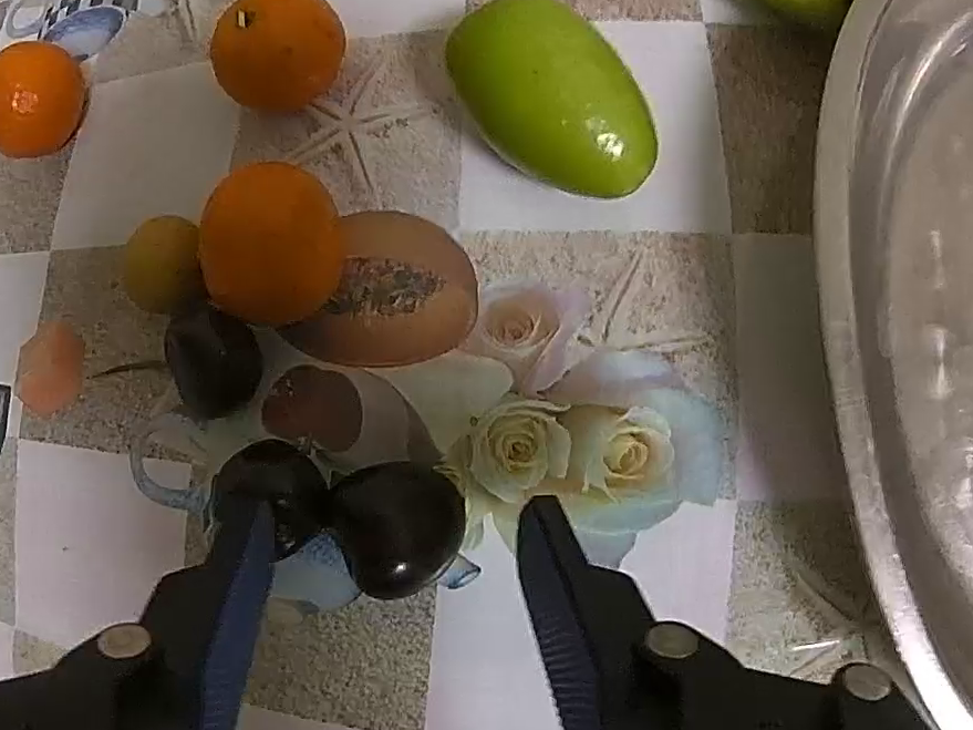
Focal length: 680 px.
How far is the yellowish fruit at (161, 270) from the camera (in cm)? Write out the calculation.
Real span ≈ 2.5 cm
Endpoints: (161, 216), (161, 314)
Apparent span = 314 − 216 = 98 px
Depth = focal length × real span ÷ apparent span = 680 × 2.5 ÷ 98 = 17.3 cm
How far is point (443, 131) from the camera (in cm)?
16.8
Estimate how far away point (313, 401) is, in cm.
16.4
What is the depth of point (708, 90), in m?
0.15
